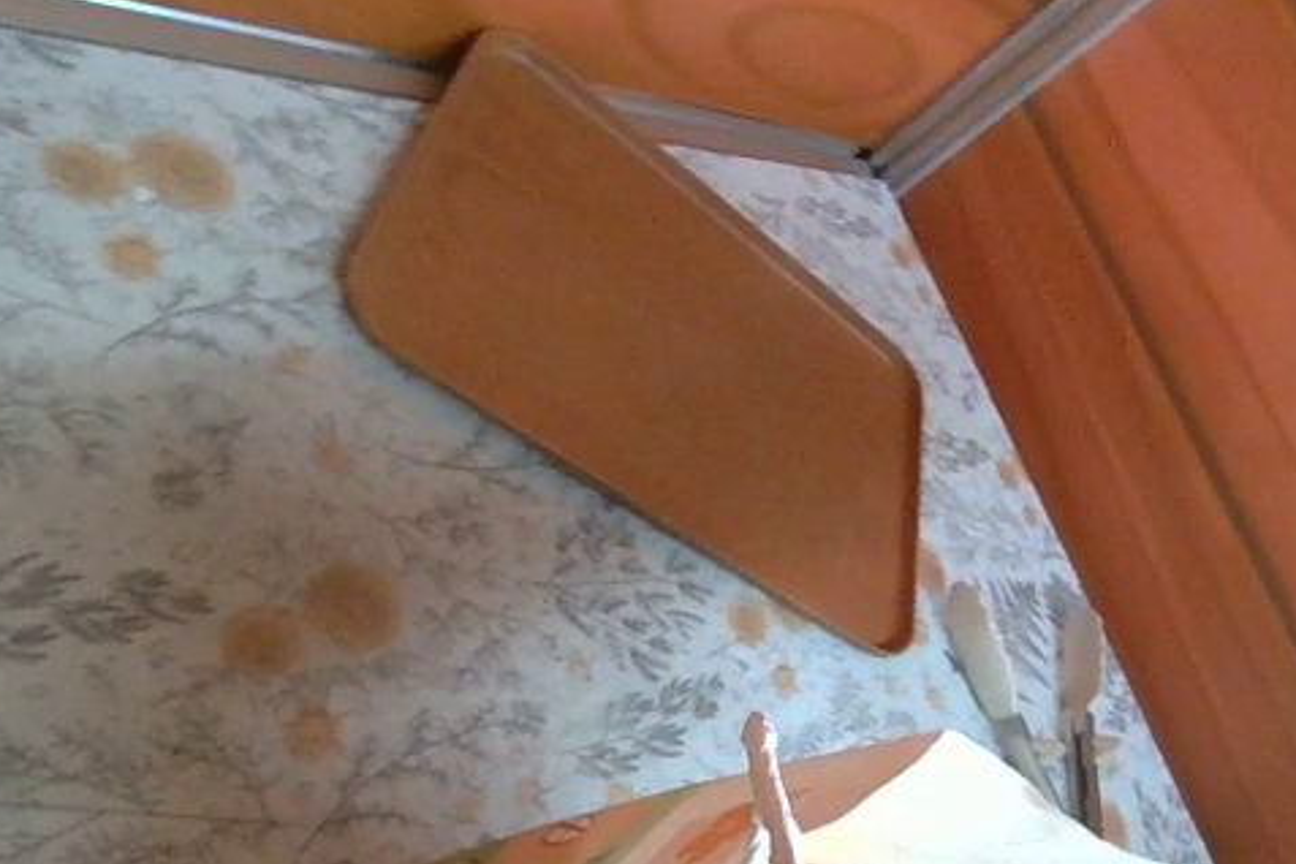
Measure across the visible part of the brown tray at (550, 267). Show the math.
Physical span ≈ 38.5 cm
Edge pixels: (399, 160), (917, 496)
Span in the image = √((917 − 399)² + (496 − 160)²) = 617 px
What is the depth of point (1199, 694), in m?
0.880
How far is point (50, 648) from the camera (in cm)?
34.5
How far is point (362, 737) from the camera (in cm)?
40.6
